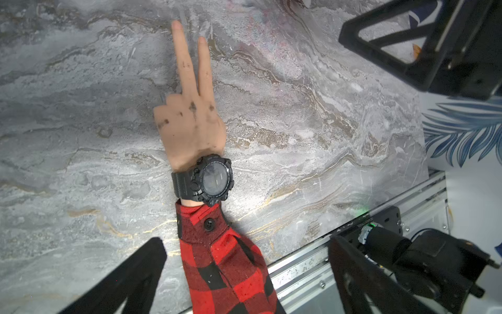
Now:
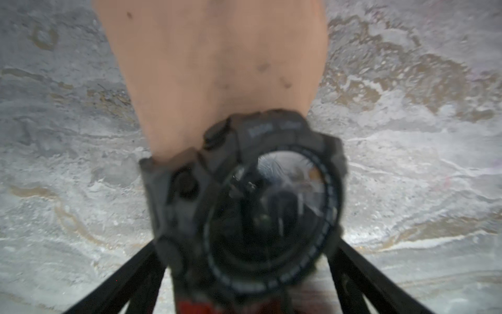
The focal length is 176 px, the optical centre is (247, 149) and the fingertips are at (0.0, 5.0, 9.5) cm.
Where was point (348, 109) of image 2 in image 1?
[239, 149]
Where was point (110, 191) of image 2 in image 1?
[133, 202]
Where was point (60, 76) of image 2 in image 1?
[110, 148]
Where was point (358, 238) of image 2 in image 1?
[255, 201]
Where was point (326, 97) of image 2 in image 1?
[231, 145]
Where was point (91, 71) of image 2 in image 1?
[127, 145]
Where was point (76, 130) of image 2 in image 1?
[116, 173]
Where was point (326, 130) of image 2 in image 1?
[233, 157]
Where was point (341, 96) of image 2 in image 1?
[236, 144]
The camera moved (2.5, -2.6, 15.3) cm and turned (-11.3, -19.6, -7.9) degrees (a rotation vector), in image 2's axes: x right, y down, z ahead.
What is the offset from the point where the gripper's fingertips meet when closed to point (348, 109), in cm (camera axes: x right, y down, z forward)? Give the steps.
In image 1: (239, 149)
Lens distortion: small
With the camera's turn undone = (239, 149) rotated by (11.3, 19.6, 7.9) degrees = (304, 116)
Disparity in x = 304 - 348 = -44 px
Pixels from centre = 304 - 247 = 57 px
Depth = (focal length * move right - pixels from centre * move ahead) / disparity = (176 * 2.5 - 57 * 15.3) / (-44) = (440 - 872.1) / (-44) = -432.1 / (-44) = 9.8 cm
Right of the camera = (x - centre x) * depth / focal length = (348 - 247) * 9.8 / 176 = 5.6 cm
Down from the camera = (y - centre y) * depth / focal length = (109 - 149) * 9.8 / 176 = -2.2 cm
From the fingertips = (right, down, depth) - fingertips = (5.6, -2.2, 9.8) - (0.0, 5.0, 9.5) = (5.6, -7.2, 0.3) cm
Would closing now pinch that exact spot? no
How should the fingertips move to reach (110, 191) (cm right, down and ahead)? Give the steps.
In image 1: (133, 202)
Lens distortion: small
With the camera's turn undone = (133, 202) rotated by (11.3, 19.6, 7.9) degrees = (204, 151)
Disparity in x = 204 - 110 = 94 px
Pixels from centre = 204 - 247 = -43 px
Depth = (focal length * move right - pixels from centre * move ahead) / disparity = (176 * 2.5 - (-43) * 15.3) / 94 = (440 - (-657.9)) / 94 = 1097.9 / 94 = 11.7 cm
Right of the camera = (x - centre x) * depth / focal length = (110 - 247) * 11.7 / 176 = -9.1 cm
Down from the camera = (y - centre y) * depth / focal length = (191 - 149) * 11.7 / 176 = 2.8 cm
From the fingertips = (right, down, depth) - fingertips = (-9.1, 2.8, 11.7) - (0.0, 5.0, 9.5) = (-9.1, -2.2, 2.2) cm
Would closing now pinch that exact spot? no
